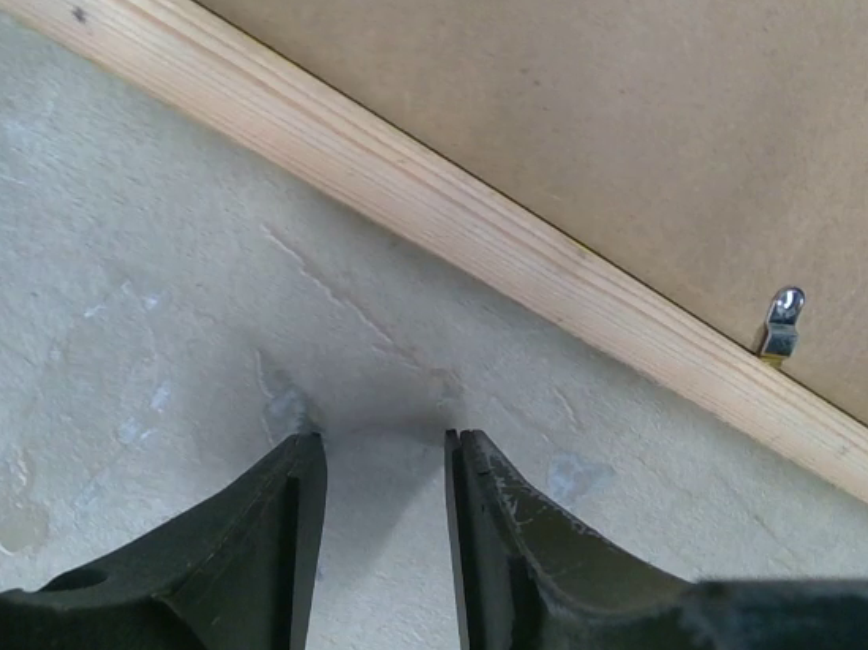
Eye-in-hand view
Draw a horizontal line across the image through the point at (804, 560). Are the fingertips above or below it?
above
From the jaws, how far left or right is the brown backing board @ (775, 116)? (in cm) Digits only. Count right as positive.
7.8
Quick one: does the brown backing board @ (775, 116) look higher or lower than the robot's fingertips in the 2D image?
higher
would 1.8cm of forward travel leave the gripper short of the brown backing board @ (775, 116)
yes
